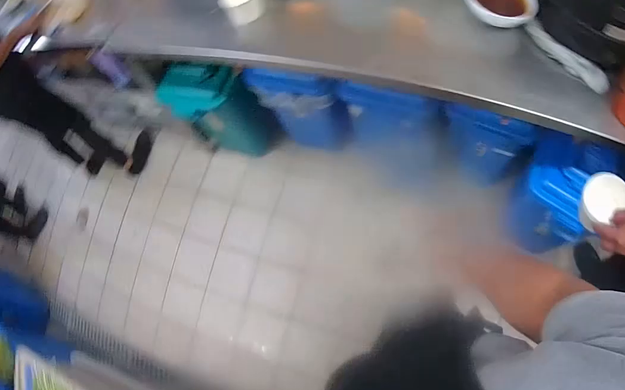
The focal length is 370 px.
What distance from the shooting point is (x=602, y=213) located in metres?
0.530

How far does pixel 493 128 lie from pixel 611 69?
1.312ft

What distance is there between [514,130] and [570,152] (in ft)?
0.599

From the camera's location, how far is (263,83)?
3.564 feet

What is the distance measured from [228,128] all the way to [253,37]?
0.547 metres

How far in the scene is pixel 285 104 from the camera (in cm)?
119.4

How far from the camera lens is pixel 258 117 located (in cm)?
135.7

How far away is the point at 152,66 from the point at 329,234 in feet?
3.059

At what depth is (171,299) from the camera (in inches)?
59.55

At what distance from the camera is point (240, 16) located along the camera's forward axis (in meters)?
0.900

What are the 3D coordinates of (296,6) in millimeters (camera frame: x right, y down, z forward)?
(-66, -506, 904)

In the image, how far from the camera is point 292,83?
3.470ft

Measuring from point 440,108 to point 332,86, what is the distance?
0.318 metres

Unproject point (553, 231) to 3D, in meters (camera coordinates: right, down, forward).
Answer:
(0.683, 0.105, 0.887)

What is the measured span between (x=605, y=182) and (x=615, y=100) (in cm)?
25.3

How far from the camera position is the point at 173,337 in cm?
145.9

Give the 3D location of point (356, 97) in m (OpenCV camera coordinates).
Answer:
(0.126, -0.294, 1.079)

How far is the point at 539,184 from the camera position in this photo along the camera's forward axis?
84.2 cm
